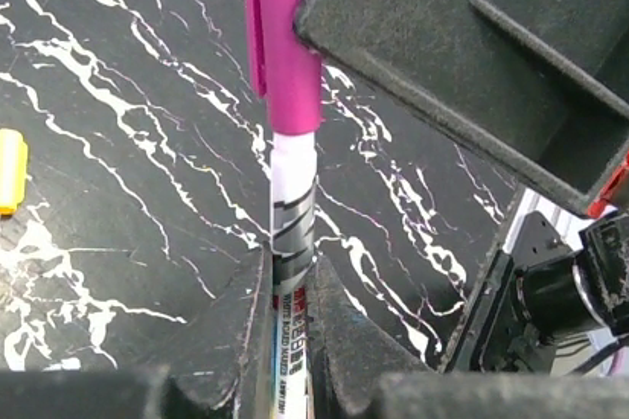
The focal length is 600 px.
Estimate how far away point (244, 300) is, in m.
0.112
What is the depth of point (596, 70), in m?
0.138
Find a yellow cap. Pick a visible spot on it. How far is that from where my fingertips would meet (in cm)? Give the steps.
Where the fingertips would meet: at (289, 270), depth ≈ 14.9 cm
Yellow cap: at (11, 148), depth ≈ 29.2 cm
Ahead = object depth - fingertip depth = 29.2 - 14.9 = 14.3 cm
Right of the fingertips ≈ -13.8 cm
Down from the fingertips ≈ -4.1 cm
Total distance = √(ahead² + right² + down²) = √(14.3² + (-13.8)² + (-4.1)²) = 20.3 cm
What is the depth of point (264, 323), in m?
0.105
